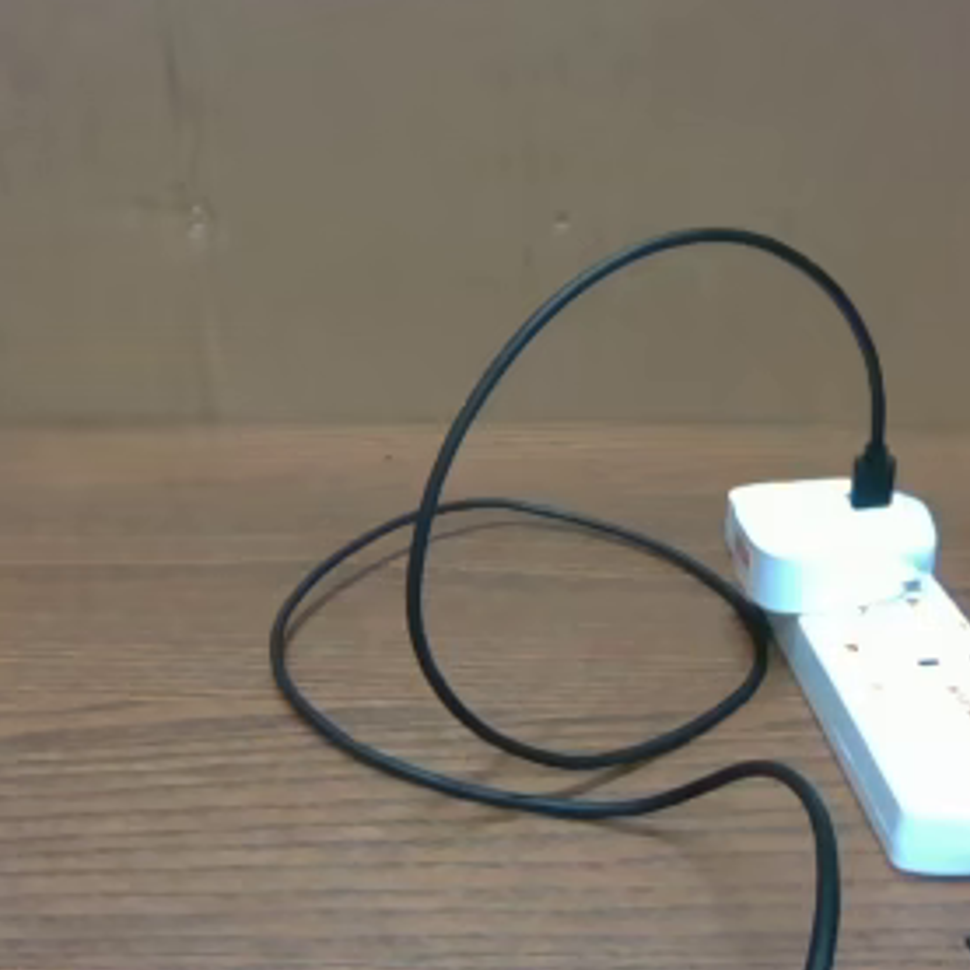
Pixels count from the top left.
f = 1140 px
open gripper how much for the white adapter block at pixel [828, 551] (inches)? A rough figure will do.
Roughly 2 inches.

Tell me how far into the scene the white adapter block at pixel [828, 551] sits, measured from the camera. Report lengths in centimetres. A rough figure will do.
Roughly 40 centimetres.

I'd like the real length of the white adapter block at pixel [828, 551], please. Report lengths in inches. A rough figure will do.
Roughly 3 inches.

